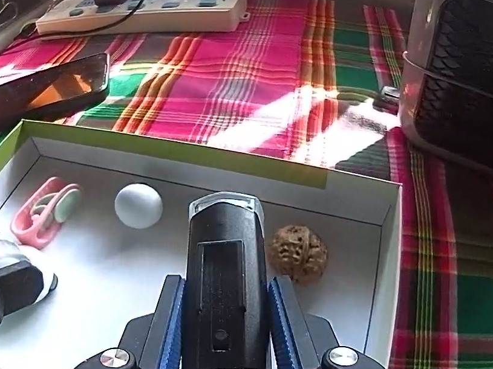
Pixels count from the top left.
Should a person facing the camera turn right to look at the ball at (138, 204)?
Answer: Yes.
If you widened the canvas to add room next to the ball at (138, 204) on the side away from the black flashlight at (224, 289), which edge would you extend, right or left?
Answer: Left.
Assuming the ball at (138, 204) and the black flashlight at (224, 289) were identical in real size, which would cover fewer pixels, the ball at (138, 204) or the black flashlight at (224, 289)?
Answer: The ball.
